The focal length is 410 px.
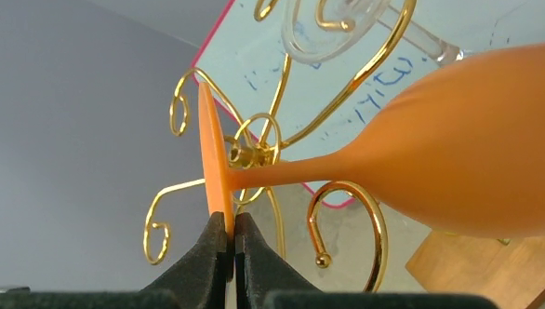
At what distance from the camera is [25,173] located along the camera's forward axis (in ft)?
2.238

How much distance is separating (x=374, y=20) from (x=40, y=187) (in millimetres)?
710

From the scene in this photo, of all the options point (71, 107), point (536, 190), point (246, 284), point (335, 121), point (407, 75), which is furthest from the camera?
point (71, 107)

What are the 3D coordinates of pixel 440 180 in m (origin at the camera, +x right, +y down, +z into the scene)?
(0.058, 0.009, 0.147)

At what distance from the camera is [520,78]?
141mm

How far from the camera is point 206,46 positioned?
21.37 inches

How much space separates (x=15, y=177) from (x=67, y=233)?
135mm

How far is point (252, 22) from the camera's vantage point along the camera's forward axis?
1.633 feet

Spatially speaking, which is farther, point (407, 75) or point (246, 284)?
point (407, 75)

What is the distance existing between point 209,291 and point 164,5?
0.781m

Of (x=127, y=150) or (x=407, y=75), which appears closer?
(x=407, y=75)

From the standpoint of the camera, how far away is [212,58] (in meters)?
0.548

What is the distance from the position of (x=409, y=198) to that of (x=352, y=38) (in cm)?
6.7

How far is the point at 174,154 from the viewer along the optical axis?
84.4 cm

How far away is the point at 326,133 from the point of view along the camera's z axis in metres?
0.537

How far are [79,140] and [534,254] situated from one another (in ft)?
2.341

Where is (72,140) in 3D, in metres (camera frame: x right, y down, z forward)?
(-0.379, -0.028, 0.734)

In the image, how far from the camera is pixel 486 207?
5.78 inches

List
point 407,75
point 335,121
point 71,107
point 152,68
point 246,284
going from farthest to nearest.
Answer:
point 152,68
point 71,107
point 335,121
point 407,75
point 246,284

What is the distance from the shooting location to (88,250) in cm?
72.6

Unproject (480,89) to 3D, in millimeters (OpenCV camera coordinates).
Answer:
(70, -22, 145)

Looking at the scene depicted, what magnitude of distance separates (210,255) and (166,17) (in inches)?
31.30

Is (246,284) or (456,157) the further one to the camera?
(456,157)
